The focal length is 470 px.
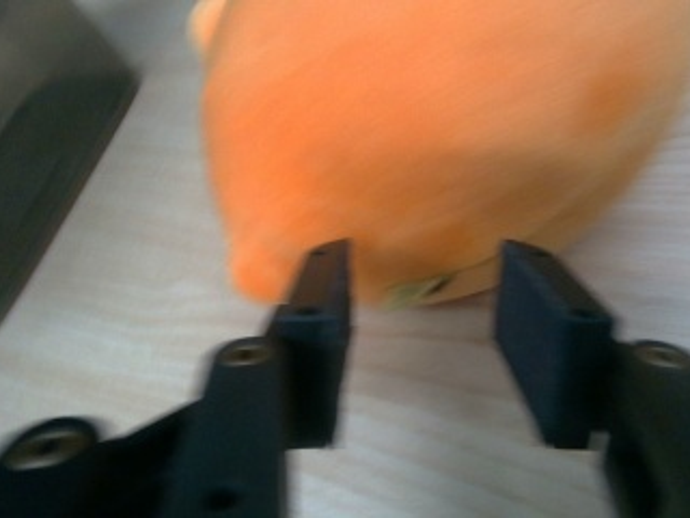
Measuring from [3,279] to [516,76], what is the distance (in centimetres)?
28.3

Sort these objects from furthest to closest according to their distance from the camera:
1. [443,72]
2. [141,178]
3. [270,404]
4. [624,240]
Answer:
[141,178], [624,240], [443,72], [270,404]

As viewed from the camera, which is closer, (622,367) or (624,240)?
(622,367)

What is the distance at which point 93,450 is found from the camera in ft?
0.194

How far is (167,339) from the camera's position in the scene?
0.669 ft

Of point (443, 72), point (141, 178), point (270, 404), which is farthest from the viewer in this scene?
point (141, 178)

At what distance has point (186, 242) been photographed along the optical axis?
22.6 cm

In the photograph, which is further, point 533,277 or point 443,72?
point 443,72

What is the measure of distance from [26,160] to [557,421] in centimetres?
35.6

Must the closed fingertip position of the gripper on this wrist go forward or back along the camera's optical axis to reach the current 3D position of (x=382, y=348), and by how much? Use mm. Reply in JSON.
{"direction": "forward", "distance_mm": 51}

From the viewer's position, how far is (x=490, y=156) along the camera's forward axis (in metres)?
0.113

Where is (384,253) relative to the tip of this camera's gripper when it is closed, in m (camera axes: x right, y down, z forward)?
(-0.007, -0.008, 0.005)

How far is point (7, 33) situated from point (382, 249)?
37.2cm

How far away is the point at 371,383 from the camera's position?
15.8cm

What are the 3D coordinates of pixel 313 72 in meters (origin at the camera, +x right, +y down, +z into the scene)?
(-0.008, -0.047, 0.118)

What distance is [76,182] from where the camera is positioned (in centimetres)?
28.6

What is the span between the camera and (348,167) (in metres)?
0.124

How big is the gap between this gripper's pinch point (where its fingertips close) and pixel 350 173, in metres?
0.035

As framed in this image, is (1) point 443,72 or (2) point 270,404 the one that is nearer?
(2) point 270,404

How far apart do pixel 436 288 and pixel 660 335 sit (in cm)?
6.7

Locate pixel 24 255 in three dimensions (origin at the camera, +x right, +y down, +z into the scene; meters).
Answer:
(-0.177, -0.002, 0.272)

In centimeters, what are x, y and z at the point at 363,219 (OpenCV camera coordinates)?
(0.5, -0.9, 11.0)

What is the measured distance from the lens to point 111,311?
225 millimetres

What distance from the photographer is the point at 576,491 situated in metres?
0.121

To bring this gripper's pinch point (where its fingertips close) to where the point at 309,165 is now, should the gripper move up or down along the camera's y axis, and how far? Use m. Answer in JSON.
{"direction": "up", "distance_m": 0.031}

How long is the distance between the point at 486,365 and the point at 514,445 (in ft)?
0.081

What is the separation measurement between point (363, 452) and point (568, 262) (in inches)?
3.56
